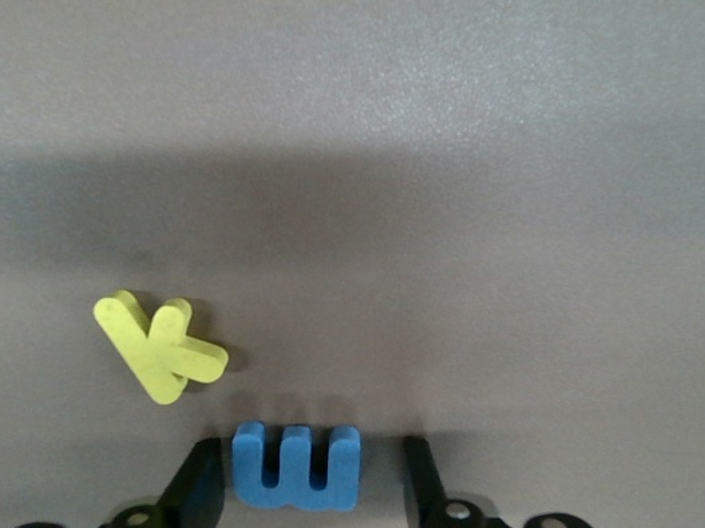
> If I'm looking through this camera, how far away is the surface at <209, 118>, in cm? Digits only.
13.0
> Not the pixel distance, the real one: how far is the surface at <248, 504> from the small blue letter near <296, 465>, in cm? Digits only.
2.5
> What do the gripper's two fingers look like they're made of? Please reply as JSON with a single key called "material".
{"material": "plastic"}
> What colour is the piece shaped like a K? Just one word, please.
Yellow
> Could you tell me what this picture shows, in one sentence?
A yellow K-shaped piece and a blue three-pronged letter piece are on a plain greyish surface, with the blue one between the two black fingers of a gripper.
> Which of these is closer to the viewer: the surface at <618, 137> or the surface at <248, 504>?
surface at <618, 137>
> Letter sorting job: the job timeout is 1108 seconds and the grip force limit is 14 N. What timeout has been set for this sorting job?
1108 seconds
